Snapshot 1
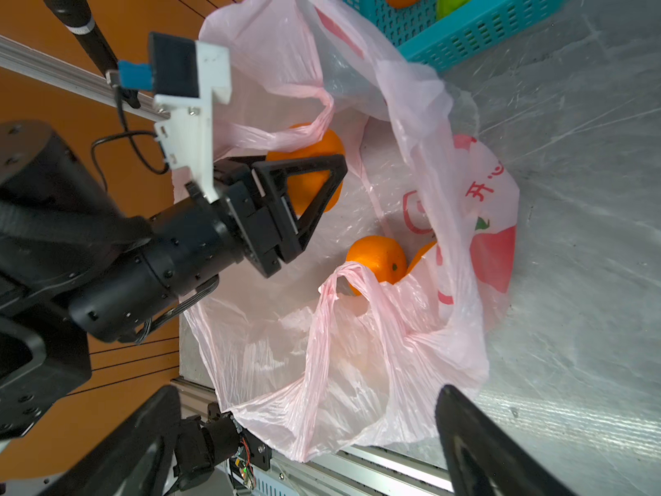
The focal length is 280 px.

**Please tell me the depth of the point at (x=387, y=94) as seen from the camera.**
6.0 inches

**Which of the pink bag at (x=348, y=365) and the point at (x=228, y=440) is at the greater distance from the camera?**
the point at (x=228, y=440)

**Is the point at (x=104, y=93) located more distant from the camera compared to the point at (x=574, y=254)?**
yes

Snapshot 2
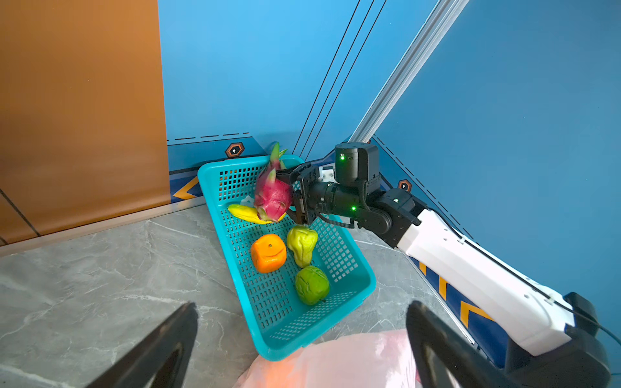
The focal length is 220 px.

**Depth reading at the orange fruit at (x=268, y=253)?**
17.4 inches

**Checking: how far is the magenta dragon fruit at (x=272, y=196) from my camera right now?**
18.1 inches

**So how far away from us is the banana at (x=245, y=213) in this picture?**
19.7 inches

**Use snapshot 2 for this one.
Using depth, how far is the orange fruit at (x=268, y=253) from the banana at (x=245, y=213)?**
4.4 inches

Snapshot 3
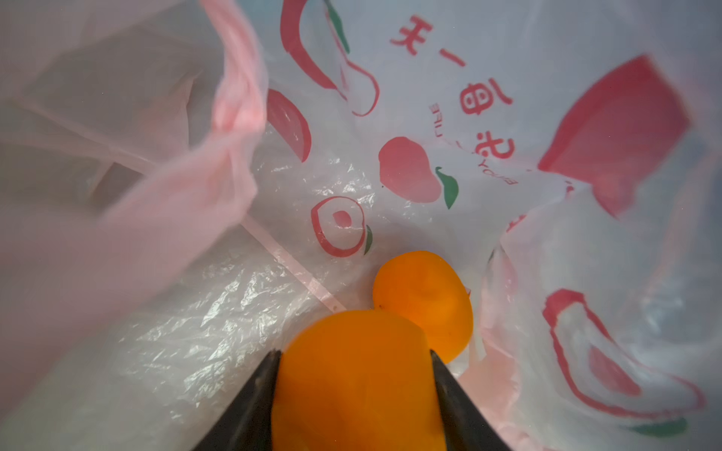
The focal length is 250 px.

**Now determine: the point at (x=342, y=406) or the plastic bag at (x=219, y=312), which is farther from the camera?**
the plastic bag at (x=219, y=312)

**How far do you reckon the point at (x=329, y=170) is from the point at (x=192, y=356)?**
6.5 inches

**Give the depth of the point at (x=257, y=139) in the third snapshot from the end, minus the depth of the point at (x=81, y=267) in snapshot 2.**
-6.3 inches

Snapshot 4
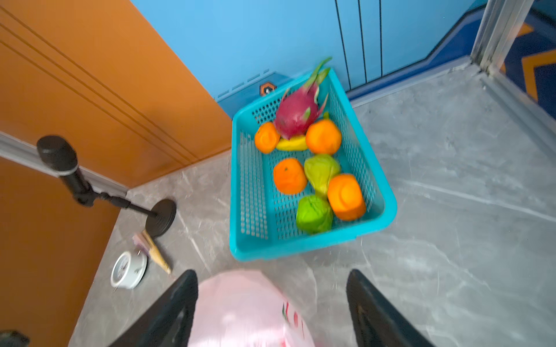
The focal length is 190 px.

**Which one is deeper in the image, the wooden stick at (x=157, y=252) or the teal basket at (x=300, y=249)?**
the wooden stick

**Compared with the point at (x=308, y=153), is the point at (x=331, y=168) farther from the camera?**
no

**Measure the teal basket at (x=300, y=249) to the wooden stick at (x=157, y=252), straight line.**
17.8 inches

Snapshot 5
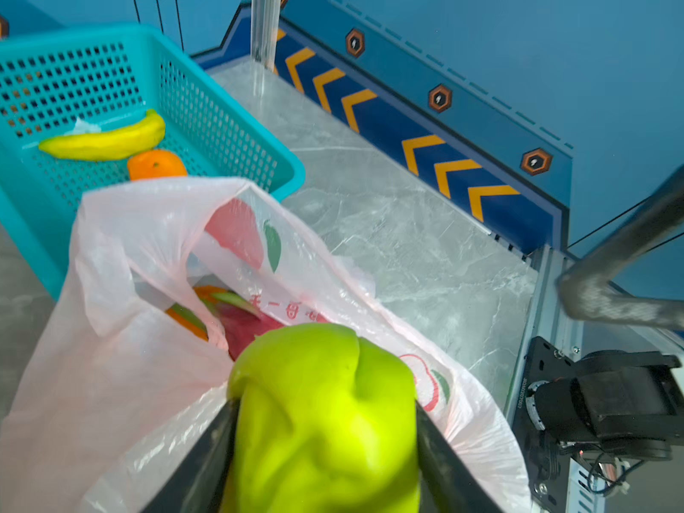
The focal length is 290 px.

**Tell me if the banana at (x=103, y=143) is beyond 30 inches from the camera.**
no

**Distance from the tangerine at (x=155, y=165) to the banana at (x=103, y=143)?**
3.5 inches

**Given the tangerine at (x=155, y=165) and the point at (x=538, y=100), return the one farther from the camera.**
the point at (x=538, y=100)

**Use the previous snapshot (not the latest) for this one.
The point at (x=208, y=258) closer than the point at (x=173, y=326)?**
no

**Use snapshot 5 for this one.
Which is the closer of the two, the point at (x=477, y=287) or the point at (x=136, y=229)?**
the point at (x=136, y=229)

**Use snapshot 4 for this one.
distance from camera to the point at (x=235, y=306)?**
7.6 inches

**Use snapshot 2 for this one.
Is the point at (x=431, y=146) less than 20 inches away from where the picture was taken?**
no

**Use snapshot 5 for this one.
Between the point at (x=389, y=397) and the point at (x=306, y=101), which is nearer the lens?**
the point at (x=389, y=397)

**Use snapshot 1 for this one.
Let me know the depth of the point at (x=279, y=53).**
7.5 inches

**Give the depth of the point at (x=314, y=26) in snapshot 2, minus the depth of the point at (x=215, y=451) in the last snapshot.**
12.5 inches

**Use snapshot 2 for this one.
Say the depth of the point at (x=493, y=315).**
10.2 inches

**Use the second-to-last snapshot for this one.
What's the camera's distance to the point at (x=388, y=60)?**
17.3 inches

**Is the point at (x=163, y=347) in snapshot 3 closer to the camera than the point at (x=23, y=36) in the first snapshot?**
yes

